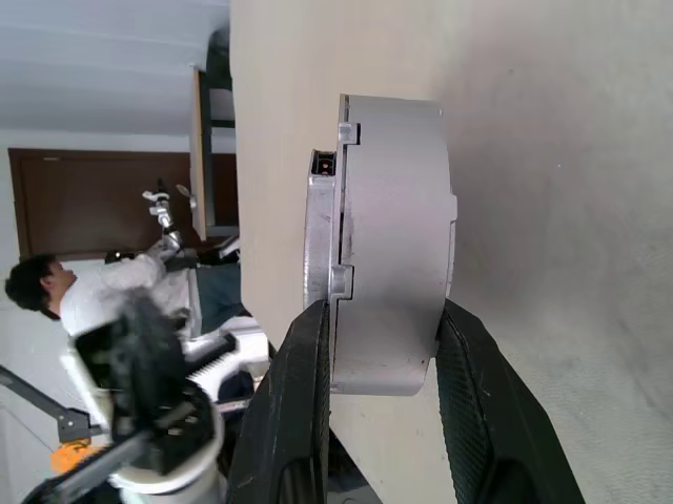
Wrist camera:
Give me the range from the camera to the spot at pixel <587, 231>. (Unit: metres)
I'd estimate 0.106 metres.
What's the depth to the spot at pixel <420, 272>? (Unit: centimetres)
The spot at pixel <420, 272> sits about 8.6 centimetres away.
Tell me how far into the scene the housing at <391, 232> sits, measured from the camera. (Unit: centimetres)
About 8.6 centimetres.
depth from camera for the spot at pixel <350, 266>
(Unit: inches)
The depth is 3.4 inches.
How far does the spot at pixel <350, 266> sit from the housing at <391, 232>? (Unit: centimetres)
Looks like 1.1 centimetres.
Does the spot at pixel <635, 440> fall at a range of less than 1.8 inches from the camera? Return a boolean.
False
